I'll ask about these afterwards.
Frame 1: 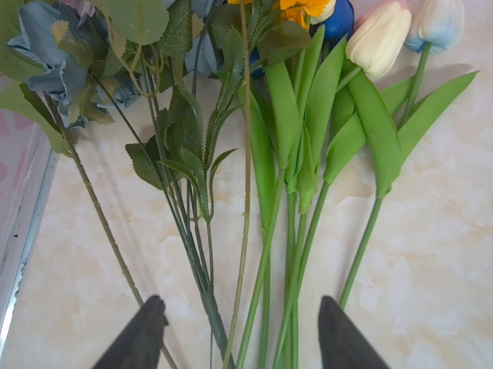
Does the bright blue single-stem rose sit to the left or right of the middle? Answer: Right
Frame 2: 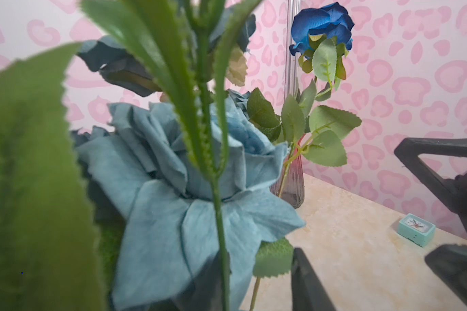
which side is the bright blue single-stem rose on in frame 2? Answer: Right
